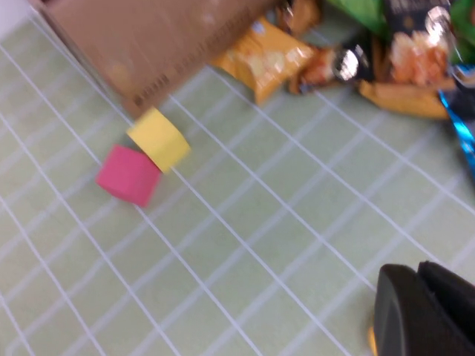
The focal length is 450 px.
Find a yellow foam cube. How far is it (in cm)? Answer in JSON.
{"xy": [154, 133], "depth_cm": 40.7}
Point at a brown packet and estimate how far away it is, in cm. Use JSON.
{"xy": [297, 15], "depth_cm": 43.8}
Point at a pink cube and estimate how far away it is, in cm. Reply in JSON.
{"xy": [129, 176], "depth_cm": 39.4}
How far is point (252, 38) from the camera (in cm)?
43.6
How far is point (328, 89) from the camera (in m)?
0.427
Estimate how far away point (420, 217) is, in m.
0.359
